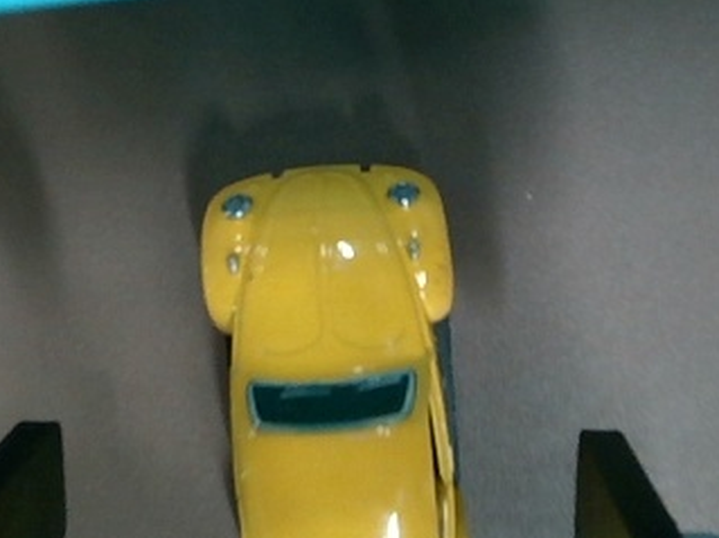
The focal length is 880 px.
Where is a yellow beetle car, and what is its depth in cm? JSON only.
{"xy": [334, 419], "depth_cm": 15.4}
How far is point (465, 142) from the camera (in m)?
0.179
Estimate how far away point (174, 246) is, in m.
0.182
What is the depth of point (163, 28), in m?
0.174
